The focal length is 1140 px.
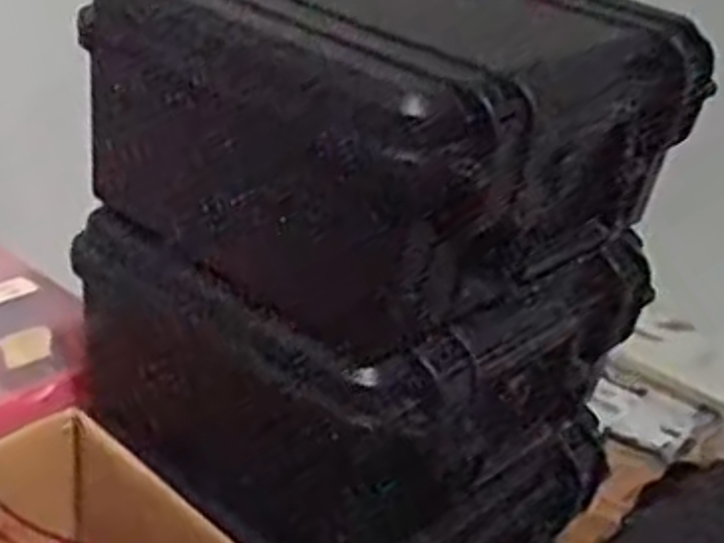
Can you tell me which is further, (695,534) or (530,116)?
(695,534)

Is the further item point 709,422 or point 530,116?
point 709,422

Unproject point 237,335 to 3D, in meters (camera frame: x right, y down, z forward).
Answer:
(-0.063, 0.032, 0.571)

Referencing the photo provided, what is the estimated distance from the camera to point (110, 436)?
0.620m

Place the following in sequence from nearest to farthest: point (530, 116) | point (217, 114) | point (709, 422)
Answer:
1. point (530, 116)
2. point (217, 114)
3. point (709, 422)

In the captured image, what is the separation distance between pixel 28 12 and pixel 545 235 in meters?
0.408

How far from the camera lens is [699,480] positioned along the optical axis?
71.3 cm

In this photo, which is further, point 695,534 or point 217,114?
point 695,534

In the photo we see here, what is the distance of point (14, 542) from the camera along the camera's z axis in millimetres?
633

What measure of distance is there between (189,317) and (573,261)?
0.196 m

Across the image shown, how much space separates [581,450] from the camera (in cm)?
69.6

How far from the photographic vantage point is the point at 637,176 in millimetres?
610

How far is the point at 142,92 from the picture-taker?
55.1 cm

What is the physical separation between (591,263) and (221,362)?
7.79 inches

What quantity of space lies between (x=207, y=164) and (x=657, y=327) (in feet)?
5.414

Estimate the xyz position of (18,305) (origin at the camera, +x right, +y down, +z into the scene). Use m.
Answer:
(-0.213, 0.021, 0.696)

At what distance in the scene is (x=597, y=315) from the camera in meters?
0.646

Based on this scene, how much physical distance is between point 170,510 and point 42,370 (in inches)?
6.11

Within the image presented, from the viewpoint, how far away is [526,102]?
0.481 metres

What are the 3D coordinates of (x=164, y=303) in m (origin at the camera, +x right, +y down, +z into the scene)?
(-0.103, 0.017, 0.586)

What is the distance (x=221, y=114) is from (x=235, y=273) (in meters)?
0.080

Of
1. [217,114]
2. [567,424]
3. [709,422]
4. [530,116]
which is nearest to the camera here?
[530,116]

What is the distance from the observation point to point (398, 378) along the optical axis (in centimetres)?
54.0
